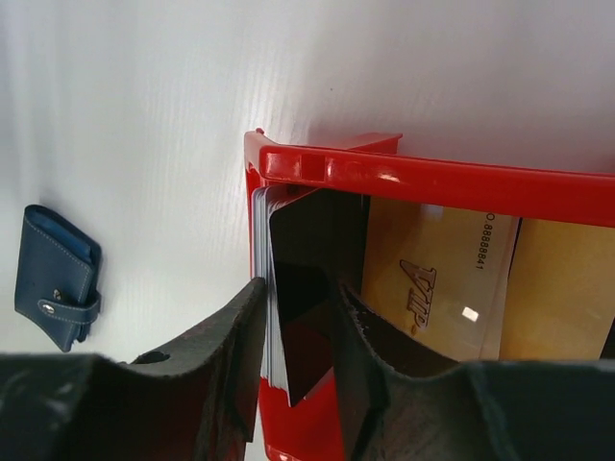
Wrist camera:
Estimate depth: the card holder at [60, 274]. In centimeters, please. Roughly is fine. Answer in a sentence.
I'd say 29 centimeters.
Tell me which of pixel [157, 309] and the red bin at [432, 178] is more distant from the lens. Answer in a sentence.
Pixel [157, 309] is more distant.
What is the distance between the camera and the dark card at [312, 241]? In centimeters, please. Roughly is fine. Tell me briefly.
About 14 centimeters.
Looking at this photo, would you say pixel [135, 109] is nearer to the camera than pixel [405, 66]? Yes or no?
no
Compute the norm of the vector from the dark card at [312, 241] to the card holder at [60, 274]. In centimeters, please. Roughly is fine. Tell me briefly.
Approximately 25 centimeters.
